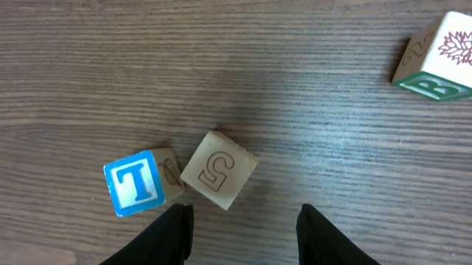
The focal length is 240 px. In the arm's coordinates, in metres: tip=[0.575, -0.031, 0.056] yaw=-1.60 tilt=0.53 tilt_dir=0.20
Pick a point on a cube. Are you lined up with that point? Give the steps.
Cube: pixel (433, 73)
Going straight down, the gripper lands at: (246, 191)
Gap right in the image ≈ 0.088 m
Gap up in the image ≈ 0.064 m
Image right, in the arm's axes = (cos(yaw), sin(yaw)) = (cos(-1.60), sin(-1.60)) = (-0.029, -1.000)
Image up, in the arm's axes = (-sin(yaw), cos(yaw)) = (1.000, -0.029)
Move = gap right * image right + gap up * image up = 0.088 * (-0.029, -1.000) + 0.064 * (1.000, -0.029) = (0.061, -0.090) m
Target = tip + move = (0.575, -0.031) + (0.061, -0.090) = (0.636, -0.121) m
Length of the move = sqrt(0.061^2 + (-0.090)^2) = 0.109 m
Lined up (within 0.02 m)? 0.109 >= 0.02, so no
